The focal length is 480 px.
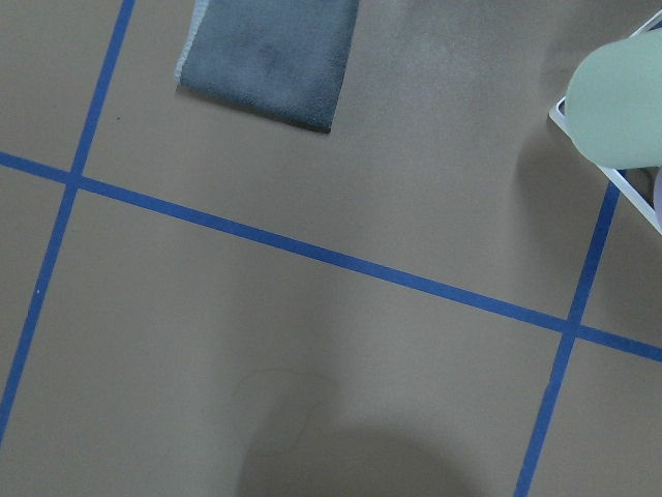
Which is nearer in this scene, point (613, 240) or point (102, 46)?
point (613, 240)

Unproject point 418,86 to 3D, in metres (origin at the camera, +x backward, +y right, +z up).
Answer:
(-0.362, 0.065, 0.121)

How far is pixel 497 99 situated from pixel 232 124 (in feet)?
0.662

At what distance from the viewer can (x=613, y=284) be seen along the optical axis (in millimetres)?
352

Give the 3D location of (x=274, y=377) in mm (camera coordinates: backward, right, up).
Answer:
(-367, -44, -100)

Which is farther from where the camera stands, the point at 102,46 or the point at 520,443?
the point at 102,46

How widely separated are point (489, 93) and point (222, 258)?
0.238 meters

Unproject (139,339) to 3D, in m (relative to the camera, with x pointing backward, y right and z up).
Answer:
(-0.373, -0.151, -0.072)

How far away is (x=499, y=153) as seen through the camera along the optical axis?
0.358 meters

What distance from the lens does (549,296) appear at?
35.5cm

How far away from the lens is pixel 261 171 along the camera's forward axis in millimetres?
369

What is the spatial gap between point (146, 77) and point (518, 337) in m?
0.348

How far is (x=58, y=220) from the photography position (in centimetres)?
37.8

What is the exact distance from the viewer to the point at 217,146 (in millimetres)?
371

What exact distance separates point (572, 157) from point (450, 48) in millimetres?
122

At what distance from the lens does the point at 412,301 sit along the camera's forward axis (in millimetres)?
361

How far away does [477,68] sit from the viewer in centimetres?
35.9

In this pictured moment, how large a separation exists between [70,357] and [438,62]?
14.37 inches

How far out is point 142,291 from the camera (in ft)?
1.226

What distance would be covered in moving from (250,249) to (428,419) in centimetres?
18.6
